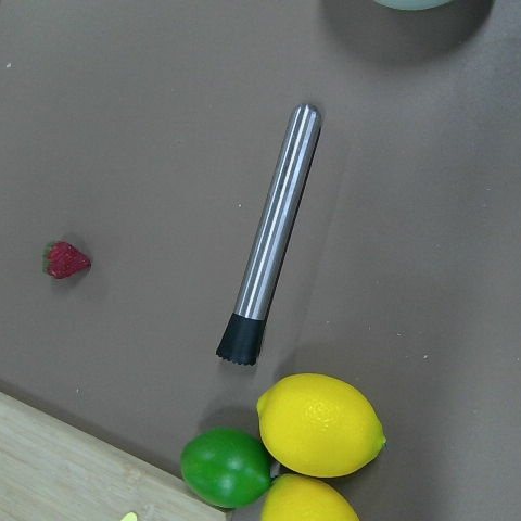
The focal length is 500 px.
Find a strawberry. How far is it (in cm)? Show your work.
Location: (63, 259)
Edges: (66, 242), (66, 276)
Size in the image = 276 - 242 = 34 px
Physical size ≈ 2.9 cm
Depth = focal length · physical size / size in the image = 500 · 2.9 / 34 = 42.6 cm
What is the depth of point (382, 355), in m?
0.379
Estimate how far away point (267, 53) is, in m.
0.418
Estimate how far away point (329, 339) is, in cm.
38.9
